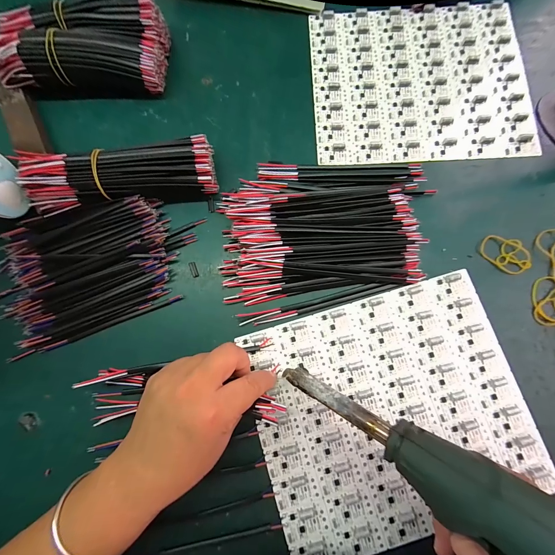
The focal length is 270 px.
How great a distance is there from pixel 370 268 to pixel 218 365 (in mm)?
165

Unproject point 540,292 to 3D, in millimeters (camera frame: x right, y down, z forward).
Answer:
(256, 14, 260)

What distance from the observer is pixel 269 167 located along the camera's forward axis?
0.29 m

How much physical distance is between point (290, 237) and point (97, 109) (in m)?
0.27

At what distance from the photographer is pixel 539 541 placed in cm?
11.4

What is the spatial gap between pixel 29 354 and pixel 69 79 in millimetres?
288

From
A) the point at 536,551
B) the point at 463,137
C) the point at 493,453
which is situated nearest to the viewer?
the point at 536,551

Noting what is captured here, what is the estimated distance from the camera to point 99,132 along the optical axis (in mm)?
310

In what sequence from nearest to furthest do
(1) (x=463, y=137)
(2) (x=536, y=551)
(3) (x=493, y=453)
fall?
(2) (x=536, y=551) < (3) (x=493, y=453) < (1) (x=463, y=137)

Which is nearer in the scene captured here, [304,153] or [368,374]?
[368,374]

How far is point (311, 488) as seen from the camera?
0.769 feet

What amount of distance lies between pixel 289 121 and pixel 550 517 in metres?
0.36

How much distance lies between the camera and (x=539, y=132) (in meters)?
0.29

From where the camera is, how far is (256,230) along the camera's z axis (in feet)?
0.87

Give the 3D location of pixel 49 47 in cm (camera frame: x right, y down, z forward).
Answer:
(-22.8, -23.0, 27.5)

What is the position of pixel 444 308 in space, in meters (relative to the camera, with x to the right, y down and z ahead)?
(0.164, 0.031, 0.262)

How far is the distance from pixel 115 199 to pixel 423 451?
12.81 inches

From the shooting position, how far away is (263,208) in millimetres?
265

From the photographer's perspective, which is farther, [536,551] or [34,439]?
[34,439]

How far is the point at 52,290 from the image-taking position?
261mm

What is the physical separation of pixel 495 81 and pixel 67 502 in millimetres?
549

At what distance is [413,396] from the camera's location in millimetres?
246

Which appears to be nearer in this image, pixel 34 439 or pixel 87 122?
pixel 34 439
